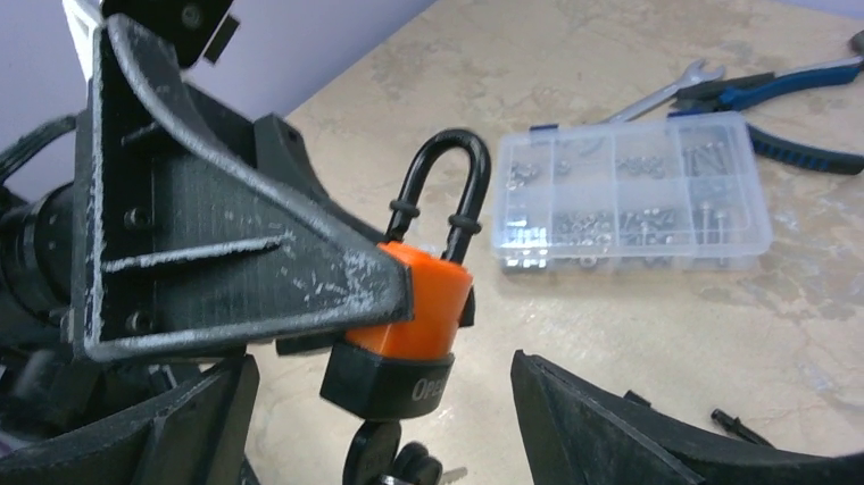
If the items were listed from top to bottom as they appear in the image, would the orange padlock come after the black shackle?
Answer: yes
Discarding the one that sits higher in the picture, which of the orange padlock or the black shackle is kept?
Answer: the orange padlock
